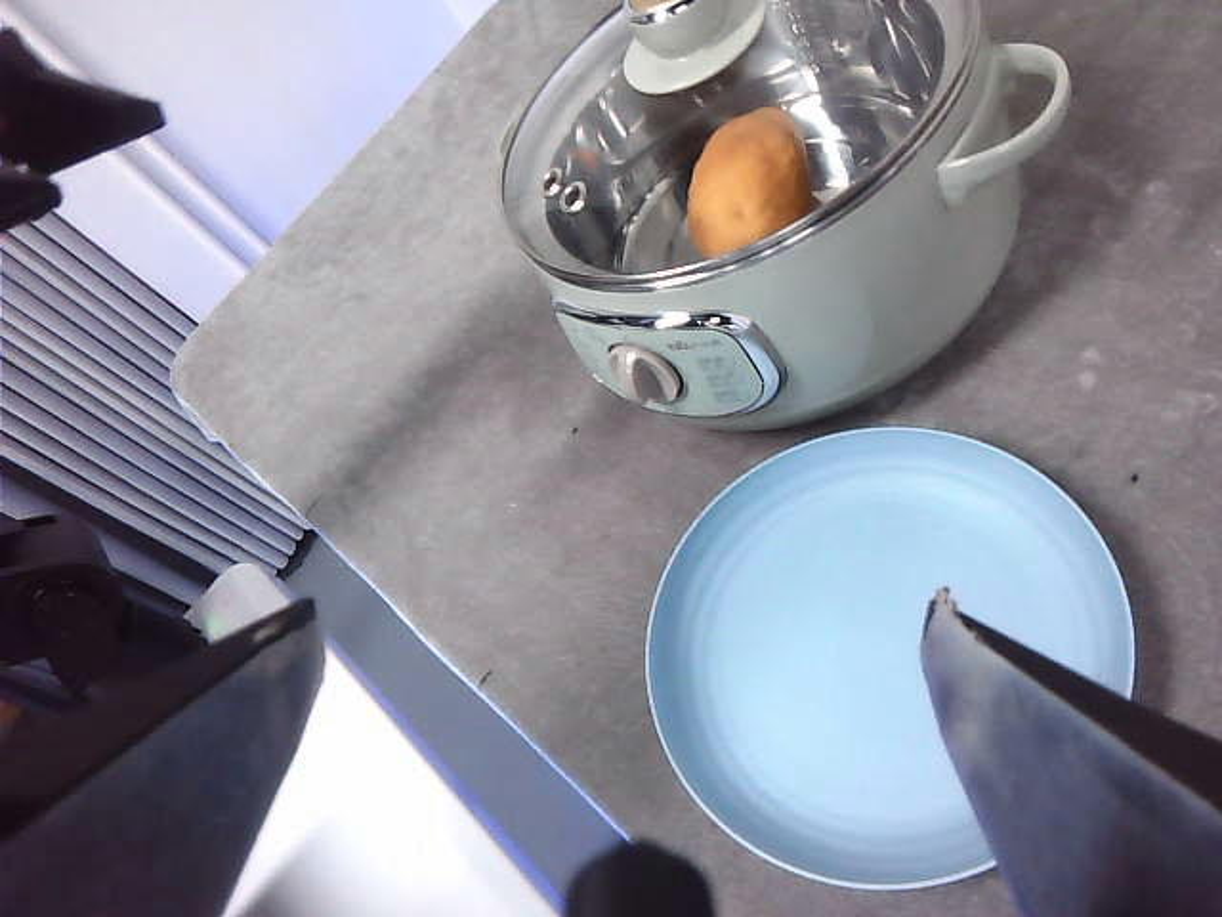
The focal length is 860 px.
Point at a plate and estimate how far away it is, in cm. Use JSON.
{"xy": [888, 652], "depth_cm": 37.5}
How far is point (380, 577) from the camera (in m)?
0.547
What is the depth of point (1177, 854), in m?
0.082
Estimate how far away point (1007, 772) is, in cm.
10.9
